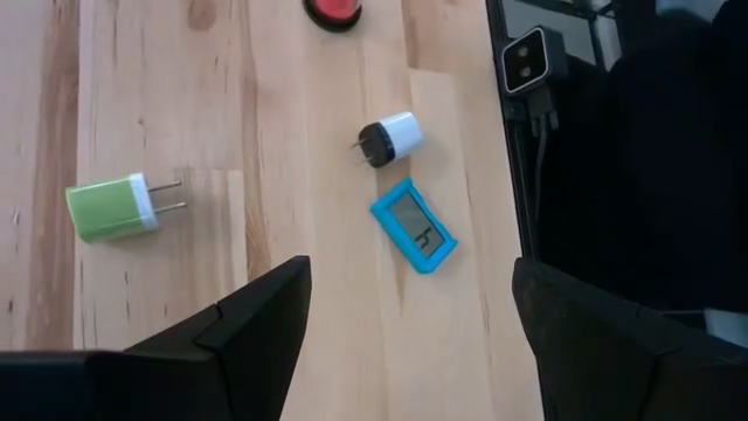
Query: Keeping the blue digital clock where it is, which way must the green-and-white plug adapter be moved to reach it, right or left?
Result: right
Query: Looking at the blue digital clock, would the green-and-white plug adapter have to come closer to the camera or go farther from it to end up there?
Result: farther
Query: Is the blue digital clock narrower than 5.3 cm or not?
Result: yes
